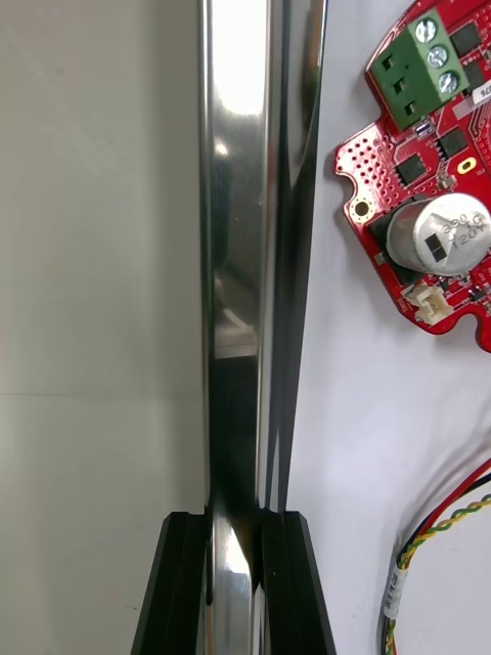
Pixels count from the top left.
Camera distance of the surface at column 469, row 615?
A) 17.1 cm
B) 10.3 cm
A
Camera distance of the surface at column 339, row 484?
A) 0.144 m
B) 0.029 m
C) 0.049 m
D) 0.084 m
A
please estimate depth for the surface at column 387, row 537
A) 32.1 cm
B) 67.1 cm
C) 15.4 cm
C
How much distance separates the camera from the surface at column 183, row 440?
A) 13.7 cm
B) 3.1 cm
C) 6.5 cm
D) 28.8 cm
A
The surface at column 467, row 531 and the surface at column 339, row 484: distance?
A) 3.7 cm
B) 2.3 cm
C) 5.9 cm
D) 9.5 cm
C
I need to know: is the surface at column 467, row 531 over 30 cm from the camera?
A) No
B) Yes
A
